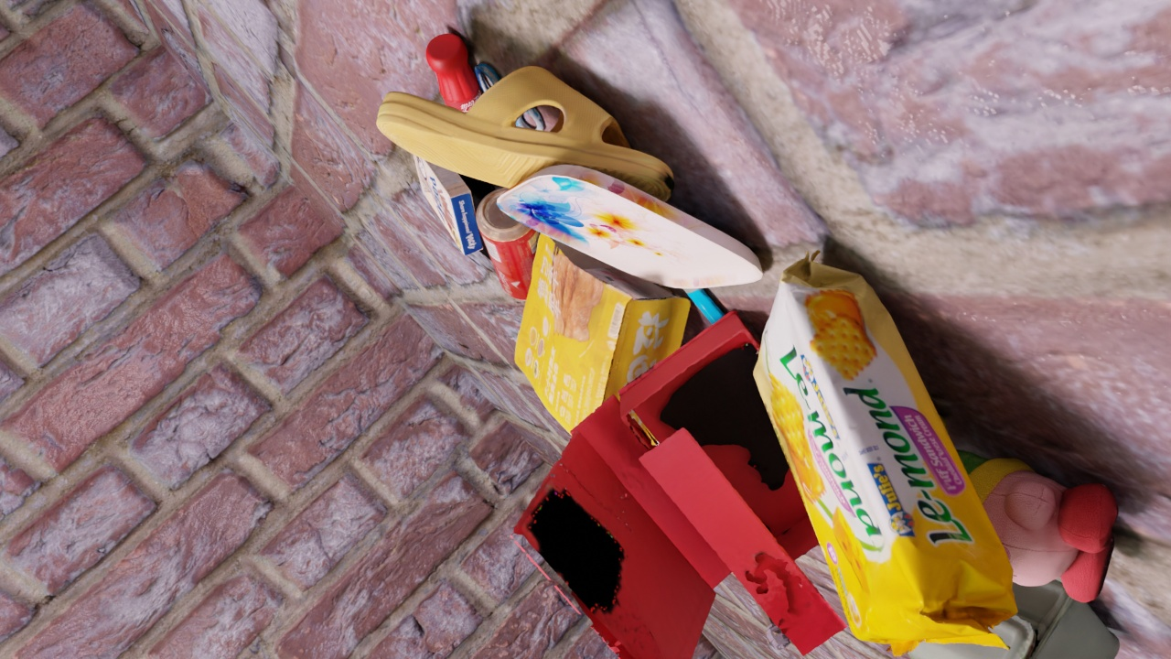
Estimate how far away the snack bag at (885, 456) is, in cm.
54.2
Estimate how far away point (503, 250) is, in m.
0.934
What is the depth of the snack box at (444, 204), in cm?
96.5
